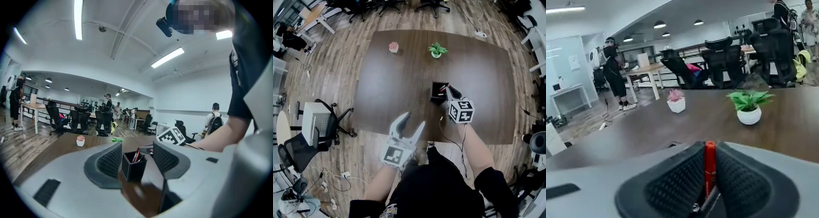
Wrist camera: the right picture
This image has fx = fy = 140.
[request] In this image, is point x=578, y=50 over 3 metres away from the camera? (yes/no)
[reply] yes
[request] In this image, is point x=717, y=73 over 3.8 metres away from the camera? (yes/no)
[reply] no
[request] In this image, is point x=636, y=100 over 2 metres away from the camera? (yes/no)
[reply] yes
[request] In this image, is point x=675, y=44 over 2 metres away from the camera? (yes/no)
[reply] yes
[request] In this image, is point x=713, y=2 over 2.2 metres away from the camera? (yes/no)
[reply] yes
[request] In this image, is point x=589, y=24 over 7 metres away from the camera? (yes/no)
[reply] no
